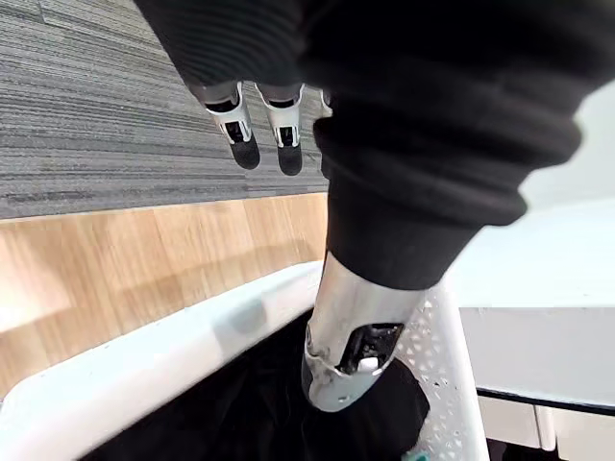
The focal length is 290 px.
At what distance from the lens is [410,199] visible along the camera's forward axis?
5.3 cm

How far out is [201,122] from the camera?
2.411 feet

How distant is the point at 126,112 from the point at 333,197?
708 millimetres

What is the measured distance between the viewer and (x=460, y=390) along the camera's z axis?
0.187m

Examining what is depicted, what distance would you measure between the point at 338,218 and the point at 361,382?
0.067 m

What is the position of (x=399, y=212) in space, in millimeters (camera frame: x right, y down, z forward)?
(17, -5, 57)

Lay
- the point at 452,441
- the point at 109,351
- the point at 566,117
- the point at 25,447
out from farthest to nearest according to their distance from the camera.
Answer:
the point at 452,441 → the point at 109,351 → the point at 25,447 → the point at 566,117

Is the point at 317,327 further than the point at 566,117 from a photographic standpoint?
Yes

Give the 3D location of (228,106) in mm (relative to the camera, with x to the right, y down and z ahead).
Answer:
(-39, -61, 133)

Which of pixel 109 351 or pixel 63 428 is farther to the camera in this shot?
pixel 109 351

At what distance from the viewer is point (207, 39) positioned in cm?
6.1

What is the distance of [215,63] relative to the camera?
0.223 ft

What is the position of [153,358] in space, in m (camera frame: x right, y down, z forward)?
(-0.056, 0.042, 0.101)

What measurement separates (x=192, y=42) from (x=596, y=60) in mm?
71

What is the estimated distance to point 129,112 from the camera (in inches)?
23.76

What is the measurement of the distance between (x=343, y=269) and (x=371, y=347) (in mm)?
32

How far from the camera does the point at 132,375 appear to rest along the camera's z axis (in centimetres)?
9.6

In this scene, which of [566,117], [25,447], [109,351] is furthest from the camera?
[109,351]

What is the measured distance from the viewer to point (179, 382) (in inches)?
4.15

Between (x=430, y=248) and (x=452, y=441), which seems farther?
(x=452, y=441)

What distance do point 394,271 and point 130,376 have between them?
0.092 m

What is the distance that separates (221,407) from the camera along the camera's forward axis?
13.0cm
